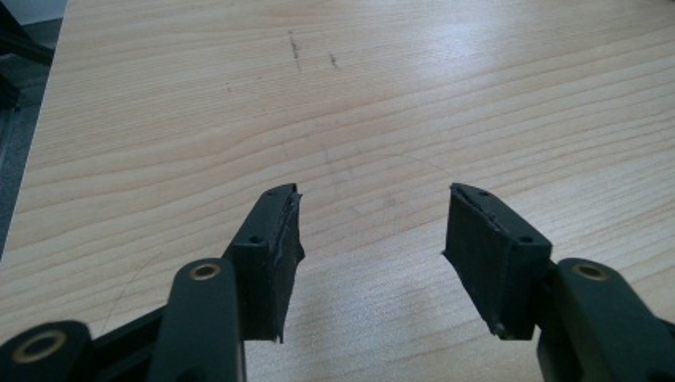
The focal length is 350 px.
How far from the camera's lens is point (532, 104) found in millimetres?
182

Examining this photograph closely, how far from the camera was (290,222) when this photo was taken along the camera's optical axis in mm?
91

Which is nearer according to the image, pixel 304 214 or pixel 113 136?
pixel 304 214

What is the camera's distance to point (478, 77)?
0.195 metres

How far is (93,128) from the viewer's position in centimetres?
18.6

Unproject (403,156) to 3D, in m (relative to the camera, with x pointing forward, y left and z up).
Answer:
(0.167, -0.032, 0.017)

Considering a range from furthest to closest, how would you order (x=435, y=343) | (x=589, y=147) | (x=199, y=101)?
1. (x=199, y=101)
2. (x=589, y=147)
3. (x=435, y=343)

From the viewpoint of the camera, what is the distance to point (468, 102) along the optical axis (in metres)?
0.185

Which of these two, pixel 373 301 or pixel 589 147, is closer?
pixel 373 301

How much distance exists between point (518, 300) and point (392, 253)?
0.070 metres

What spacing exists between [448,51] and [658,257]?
145mm

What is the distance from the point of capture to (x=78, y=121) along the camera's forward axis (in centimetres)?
18.9

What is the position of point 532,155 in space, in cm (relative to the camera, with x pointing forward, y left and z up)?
(16.4, -9.3, 1.7)

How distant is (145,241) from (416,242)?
116 mm

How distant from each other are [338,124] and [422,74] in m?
0.062

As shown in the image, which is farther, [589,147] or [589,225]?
[589,147]

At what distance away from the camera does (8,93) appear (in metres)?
1.031

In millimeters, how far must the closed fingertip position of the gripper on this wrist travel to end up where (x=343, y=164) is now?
57

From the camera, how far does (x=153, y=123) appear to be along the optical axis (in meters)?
0.186

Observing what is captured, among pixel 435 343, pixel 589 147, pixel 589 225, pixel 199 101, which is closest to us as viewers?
pixel 435 343

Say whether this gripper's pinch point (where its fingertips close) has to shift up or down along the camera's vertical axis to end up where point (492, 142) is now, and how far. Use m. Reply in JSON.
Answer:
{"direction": "up", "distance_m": 0.026}

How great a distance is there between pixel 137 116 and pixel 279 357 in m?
0.150

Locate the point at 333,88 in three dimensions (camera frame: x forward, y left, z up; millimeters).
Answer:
(195, 2, 58)

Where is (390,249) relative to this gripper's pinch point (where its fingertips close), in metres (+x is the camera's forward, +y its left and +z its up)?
(0.031, -0.012, -0.022)

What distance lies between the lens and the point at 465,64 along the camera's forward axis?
0.660 feet

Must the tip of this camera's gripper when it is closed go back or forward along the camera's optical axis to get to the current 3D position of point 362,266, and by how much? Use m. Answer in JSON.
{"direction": "forward", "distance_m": 0.027}

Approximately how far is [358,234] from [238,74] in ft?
0.413
